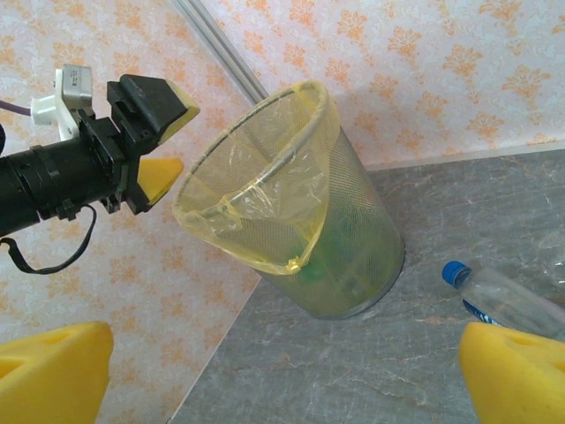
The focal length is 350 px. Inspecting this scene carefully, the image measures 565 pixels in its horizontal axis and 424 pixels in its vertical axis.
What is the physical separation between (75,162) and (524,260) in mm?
502

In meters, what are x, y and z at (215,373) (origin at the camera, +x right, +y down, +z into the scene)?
(-0.126, 0.295, 0.617)

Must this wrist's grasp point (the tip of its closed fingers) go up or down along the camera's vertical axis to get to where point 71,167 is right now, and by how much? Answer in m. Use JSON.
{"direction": "up", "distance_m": 0.069}

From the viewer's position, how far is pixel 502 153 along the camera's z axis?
1.879 feet

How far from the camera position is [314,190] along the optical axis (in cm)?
37.6

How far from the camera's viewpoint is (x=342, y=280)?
0.472 m

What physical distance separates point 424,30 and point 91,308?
709mm

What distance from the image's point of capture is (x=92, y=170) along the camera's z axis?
28.6 cm

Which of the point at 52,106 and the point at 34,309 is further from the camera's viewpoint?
the point at 34,309

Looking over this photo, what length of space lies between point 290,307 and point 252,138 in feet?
1.007

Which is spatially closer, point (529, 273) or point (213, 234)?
point (213, 234)

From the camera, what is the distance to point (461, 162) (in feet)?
2.004

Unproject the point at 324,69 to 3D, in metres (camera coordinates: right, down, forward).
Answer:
(0.075, -0.274, 0.675)

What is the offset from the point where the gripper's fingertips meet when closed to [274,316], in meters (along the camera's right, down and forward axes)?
(-0.020, 0.160, 0.533)

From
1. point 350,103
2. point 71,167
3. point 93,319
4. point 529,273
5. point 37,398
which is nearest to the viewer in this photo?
point 37,398

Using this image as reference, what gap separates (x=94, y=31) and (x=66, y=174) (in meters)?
0.460

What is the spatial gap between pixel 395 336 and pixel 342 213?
0.183 m

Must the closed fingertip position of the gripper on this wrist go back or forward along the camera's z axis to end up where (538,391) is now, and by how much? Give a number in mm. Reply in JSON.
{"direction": "back", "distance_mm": 27}

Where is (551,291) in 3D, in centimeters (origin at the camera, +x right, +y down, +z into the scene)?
(29.8, 9.3, 38.3)

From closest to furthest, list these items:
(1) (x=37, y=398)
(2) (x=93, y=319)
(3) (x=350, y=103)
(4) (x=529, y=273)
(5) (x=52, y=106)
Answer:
(1) (x=37, y=398) < (5) (x=52, y=106) < (4) (x=529, y=273) < (2) (x=93, y=319) < (3) (x=350, y=103)

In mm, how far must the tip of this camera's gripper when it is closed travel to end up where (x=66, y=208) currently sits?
258

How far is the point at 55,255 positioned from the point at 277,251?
392 mm

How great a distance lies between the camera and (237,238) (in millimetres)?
397

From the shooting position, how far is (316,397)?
467 millimetres

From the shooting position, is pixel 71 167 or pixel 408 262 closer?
pixel 71 167

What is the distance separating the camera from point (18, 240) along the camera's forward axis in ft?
1.730

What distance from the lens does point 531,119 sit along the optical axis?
0.540 metres
